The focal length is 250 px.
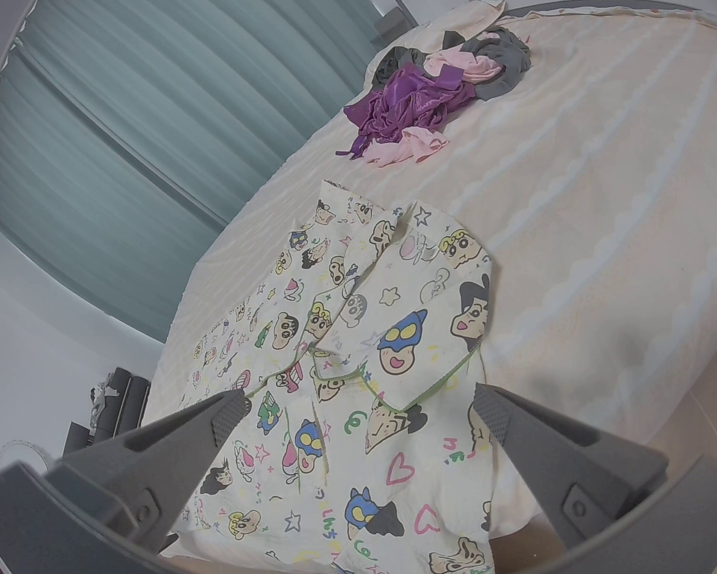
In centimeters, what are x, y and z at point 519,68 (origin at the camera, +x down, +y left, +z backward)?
(-35.6, -27.4, -27.2)

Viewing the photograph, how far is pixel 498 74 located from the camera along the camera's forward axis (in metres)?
0.298

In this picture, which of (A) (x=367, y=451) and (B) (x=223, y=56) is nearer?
(A) (x=367, y=451)

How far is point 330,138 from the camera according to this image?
81.9cm

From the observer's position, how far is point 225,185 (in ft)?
4.670

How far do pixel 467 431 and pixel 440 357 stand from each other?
0.054m

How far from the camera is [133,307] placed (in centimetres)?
171.8

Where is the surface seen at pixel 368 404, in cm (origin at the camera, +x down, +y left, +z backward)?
(9.1, -0.8, -18.3)

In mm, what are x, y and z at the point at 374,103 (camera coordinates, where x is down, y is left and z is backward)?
(-385, -37, -439)

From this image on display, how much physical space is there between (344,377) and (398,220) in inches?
7.19

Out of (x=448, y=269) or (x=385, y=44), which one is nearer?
(x=448, y=269)

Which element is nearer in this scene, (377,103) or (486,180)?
(486,180)

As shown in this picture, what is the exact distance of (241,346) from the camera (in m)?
0.407

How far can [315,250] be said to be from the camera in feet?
1.326

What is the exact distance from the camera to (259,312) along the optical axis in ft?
1.402

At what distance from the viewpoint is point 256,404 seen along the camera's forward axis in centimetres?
29.0

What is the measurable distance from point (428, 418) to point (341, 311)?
15.9cm

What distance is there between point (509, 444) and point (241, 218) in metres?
1.255

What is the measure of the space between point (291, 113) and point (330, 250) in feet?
4.631

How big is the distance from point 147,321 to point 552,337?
107.81 inches

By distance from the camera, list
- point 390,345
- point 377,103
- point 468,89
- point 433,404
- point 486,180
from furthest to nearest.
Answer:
point 377,103 → point 468,89 → point 486,180 → point 390,345 → point 433,404

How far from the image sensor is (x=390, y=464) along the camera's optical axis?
159 mm

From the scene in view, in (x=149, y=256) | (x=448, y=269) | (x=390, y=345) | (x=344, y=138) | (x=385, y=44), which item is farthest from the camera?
(x=149, y=256)
